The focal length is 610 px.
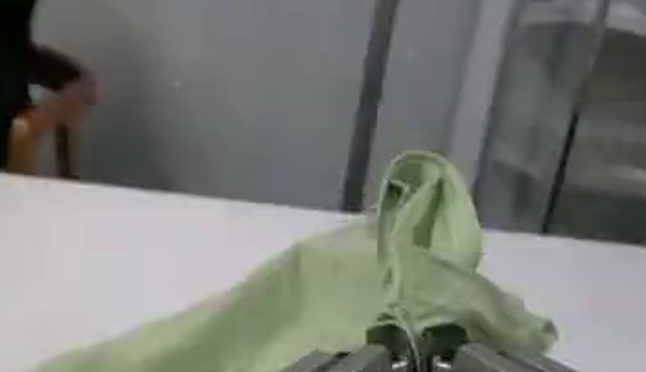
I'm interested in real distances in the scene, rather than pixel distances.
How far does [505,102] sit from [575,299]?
1.10 metres

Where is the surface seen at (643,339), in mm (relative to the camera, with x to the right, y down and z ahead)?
(274, 131, 494)

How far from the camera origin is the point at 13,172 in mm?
1082

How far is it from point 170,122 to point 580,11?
1208mm

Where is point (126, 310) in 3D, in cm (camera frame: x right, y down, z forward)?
(-13.0, 8.3, 41.9)

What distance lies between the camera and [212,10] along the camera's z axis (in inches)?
70.89

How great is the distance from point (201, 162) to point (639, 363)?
1.62m

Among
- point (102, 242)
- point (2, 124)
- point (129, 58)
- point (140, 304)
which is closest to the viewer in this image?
point (140, 304)

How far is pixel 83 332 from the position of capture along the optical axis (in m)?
0.39

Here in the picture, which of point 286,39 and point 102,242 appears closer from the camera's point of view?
point 102,242

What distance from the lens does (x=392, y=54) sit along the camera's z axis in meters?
1.88

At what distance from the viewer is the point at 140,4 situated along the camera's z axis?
5.836 ft

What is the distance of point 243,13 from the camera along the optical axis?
5.939 feet

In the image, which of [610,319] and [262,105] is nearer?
[610,319]

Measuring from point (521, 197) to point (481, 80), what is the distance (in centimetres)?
49.8

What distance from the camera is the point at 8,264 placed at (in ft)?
1.50

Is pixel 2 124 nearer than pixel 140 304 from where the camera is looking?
No

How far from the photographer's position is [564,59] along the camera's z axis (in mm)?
1271

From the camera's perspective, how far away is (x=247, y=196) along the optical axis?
6.480ft

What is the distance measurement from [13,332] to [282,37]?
1.56 meters

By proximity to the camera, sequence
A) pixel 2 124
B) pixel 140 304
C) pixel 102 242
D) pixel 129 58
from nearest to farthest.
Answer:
pixel 140 304, pixel 102 242, pixel 2 124, pixel 129 58

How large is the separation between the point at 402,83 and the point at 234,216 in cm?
138.7

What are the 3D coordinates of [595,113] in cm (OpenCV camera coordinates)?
(83.5, -22.3, 178.9)
